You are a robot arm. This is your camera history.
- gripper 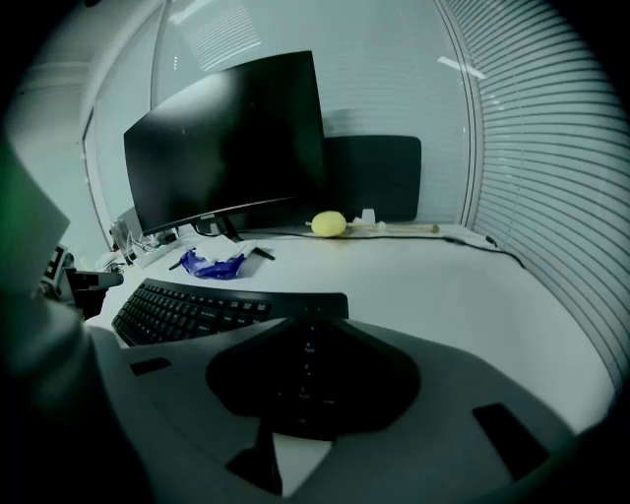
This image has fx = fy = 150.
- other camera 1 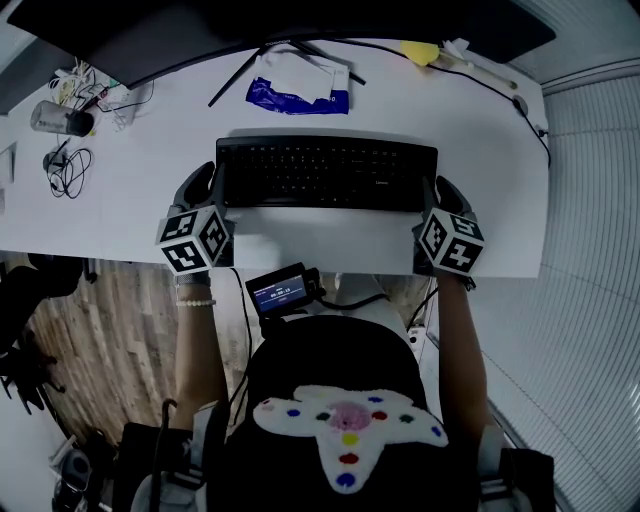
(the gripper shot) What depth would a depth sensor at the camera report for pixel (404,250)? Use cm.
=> 30.3 centimetres
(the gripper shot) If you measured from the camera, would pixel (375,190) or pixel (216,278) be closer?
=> Pixel (216,278)
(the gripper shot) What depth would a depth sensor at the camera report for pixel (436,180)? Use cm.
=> 38.2 centimetres
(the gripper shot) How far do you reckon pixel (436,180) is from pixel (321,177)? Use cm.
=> 38.8 centimetres
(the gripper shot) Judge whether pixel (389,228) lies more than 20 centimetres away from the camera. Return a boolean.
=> True
